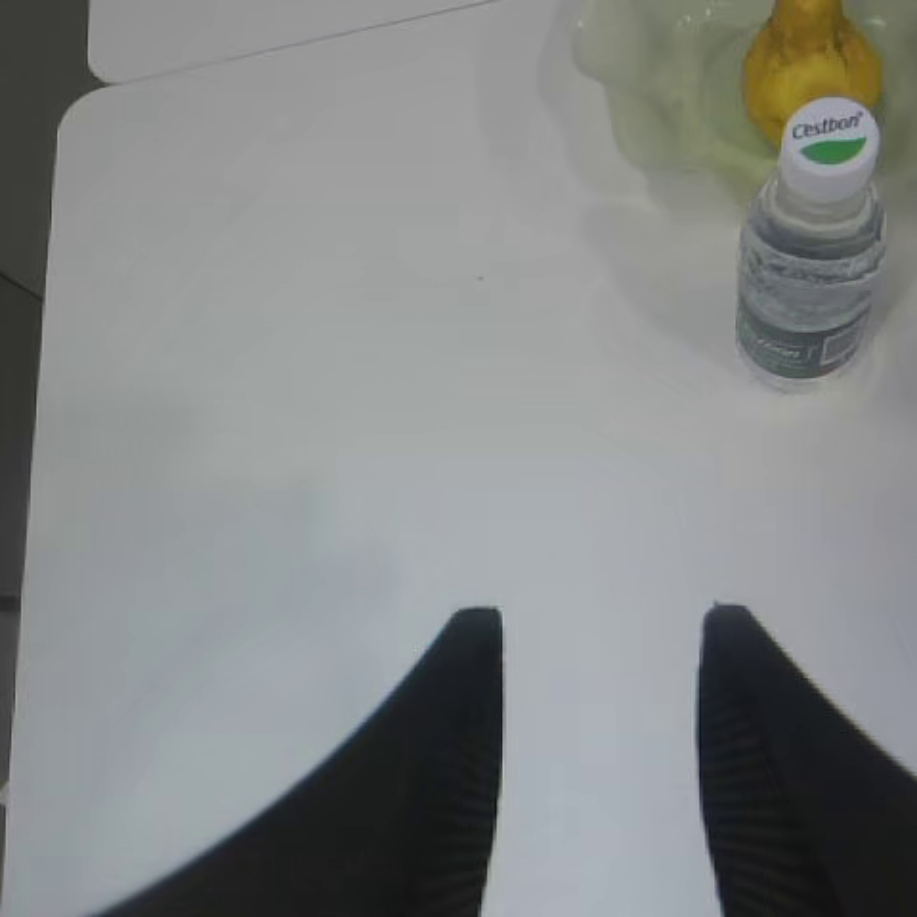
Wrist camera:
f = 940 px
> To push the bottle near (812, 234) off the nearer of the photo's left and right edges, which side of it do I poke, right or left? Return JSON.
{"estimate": "left"}
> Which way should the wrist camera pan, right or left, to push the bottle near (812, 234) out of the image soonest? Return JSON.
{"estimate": "left"}
